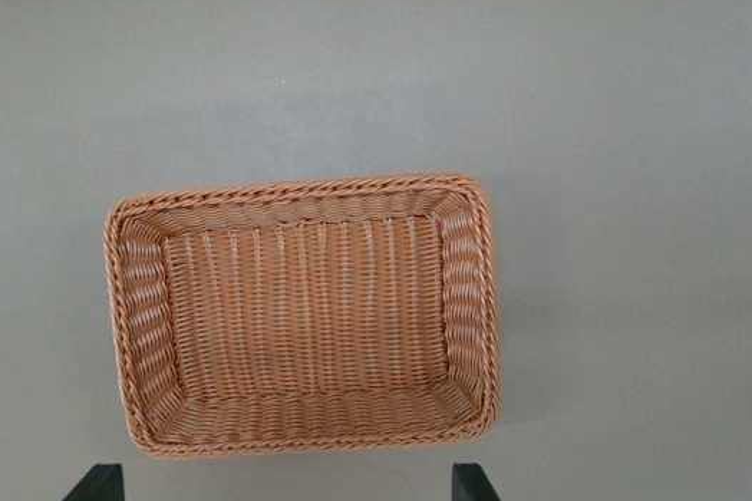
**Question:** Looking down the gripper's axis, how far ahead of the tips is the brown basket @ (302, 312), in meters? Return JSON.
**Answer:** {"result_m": 0.388}

